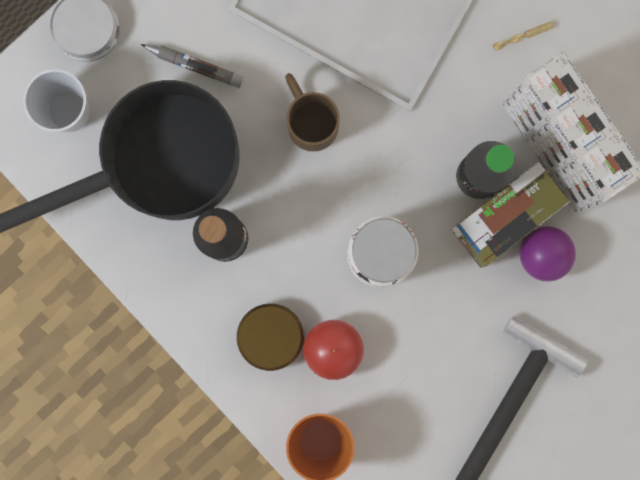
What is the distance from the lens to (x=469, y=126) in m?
1.93

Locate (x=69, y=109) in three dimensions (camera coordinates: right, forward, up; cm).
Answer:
(-32.2, 192.9, 16.8)

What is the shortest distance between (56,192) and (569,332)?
0.67 metres

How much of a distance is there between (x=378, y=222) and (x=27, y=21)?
2.841 feet

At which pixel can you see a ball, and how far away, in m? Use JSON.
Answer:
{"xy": [547, 254], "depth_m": 1.855}

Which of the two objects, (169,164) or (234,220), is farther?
(169,164)

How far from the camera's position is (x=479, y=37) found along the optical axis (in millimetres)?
1937

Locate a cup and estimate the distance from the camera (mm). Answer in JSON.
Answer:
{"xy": [56, 101], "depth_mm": 1930}

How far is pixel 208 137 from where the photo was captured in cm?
192.8

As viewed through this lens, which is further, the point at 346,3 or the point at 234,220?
the point at 346,3

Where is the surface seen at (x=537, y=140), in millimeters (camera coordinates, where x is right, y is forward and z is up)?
(270, 1865, 124)

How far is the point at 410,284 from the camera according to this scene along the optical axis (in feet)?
6.31

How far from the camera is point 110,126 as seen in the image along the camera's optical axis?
186.5 cm

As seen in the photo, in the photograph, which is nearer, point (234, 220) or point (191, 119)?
point (234, 220)

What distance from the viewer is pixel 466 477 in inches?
74.29

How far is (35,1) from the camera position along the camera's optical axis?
91.64 inches

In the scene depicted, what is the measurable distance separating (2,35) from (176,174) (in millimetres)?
570

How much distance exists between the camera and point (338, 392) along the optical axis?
1917 mm

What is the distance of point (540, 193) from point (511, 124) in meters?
0.12
